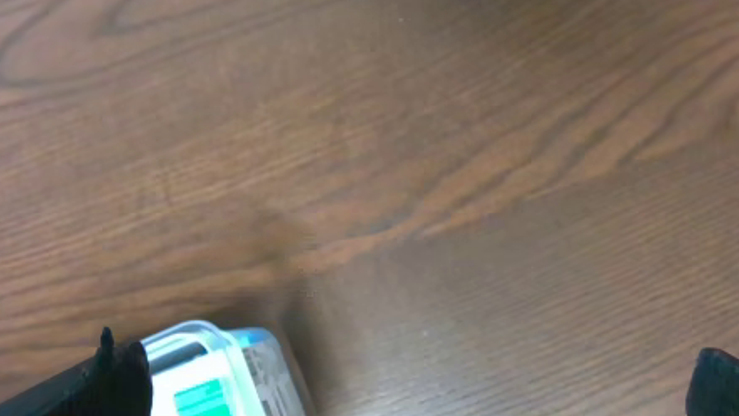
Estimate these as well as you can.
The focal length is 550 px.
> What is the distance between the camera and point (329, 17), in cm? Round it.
40 centimeters
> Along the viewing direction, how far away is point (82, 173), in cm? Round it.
44 centimeters
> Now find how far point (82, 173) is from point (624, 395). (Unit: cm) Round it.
42 centimeters
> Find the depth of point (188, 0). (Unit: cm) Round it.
43 centimeters
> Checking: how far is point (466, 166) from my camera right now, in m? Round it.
0.37 meters
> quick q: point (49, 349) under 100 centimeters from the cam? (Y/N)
Y
